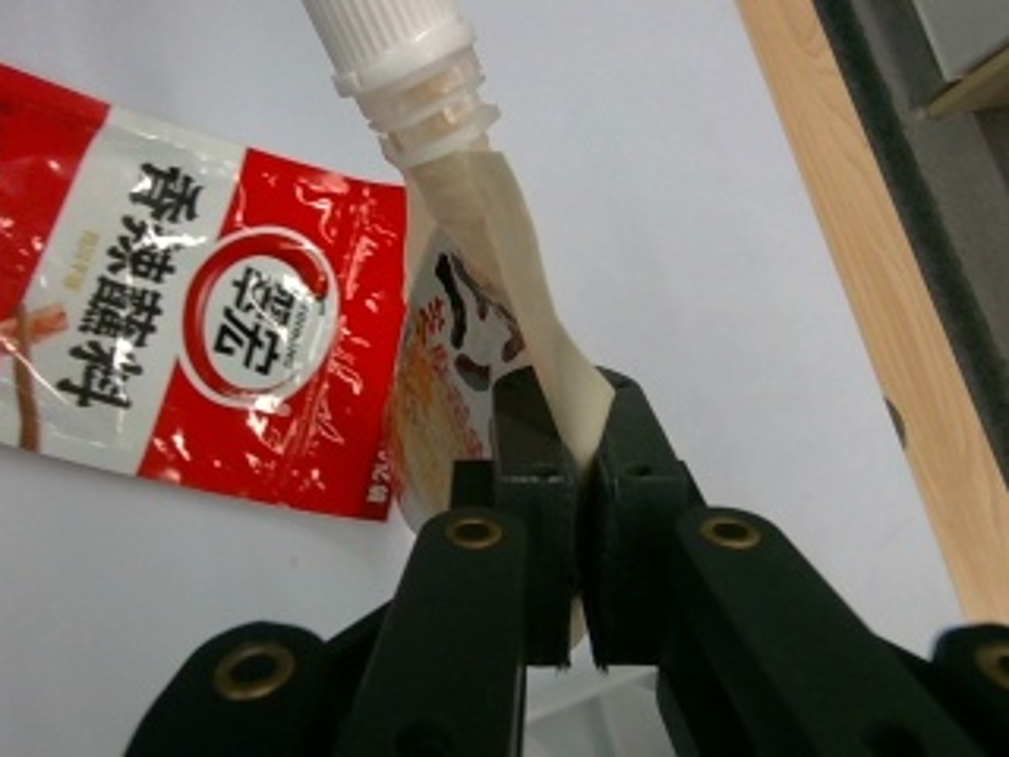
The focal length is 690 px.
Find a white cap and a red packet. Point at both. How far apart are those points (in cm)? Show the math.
White cap: at (386, 39), depth ≈ 7.7 cm
Red packet: at (137, 320), depth ≈ 28.2 cm
Gap in the image plane ≈ 13.8 cm
Depth gap = 28.2 - 7.7 = 20.5 cm
Distance = √(gap in the image plane² + depth gap²) = √(13.8² + 20.5²) = 24.7 cm
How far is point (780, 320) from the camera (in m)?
0.381
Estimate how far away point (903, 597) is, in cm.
36.3
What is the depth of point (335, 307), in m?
0.306
